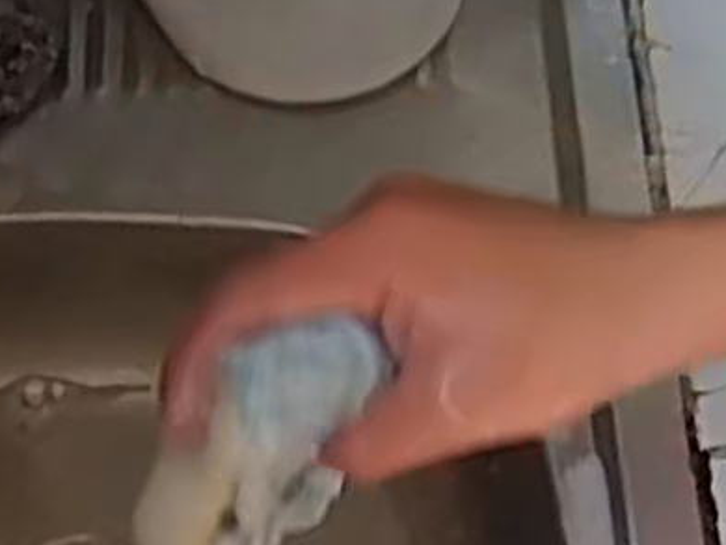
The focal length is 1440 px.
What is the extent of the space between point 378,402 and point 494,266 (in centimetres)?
4.6

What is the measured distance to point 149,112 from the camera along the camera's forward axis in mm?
571

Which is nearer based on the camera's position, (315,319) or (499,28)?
(315,319)

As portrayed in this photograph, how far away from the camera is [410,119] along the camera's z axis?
59.1 centimetres

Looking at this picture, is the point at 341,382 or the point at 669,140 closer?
the point at 341,382

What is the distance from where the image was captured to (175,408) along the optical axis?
36.3 cm

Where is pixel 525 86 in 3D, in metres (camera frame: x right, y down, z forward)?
(0.068, -0.078, 0.598)

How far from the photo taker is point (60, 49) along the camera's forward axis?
57.6 centimetres

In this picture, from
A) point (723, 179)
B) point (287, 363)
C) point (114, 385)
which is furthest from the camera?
point (114, 385)

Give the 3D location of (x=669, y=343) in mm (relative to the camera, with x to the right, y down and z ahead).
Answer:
(79, 18, 371)

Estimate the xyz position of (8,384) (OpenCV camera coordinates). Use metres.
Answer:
(-0.157, 0.049, 0.641)

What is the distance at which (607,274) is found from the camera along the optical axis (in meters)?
0.362

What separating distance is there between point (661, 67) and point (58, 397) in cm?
29.7

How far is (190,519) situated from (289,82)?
25.8 centimetres

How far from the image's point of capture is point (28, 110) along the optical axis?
22.51 inches

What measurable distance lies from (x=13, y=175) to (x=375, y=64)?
5.95 inches

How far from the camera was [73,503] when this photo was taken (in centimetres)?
62.8

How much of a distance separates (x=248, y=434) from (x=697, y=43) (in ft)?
1.056

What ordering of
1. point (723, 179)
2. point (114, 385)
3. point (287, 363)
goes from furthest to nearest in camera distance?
point (114, 385) → point (723, 179) → point (287, 363)

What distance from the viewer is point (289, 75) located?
0.585 meters

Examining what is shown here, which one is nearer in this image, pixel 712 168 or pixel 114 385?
pixel 712 168

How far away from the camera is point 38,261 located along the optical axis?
1.897 feet

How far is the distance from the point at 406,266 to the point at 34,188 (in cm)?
24.5
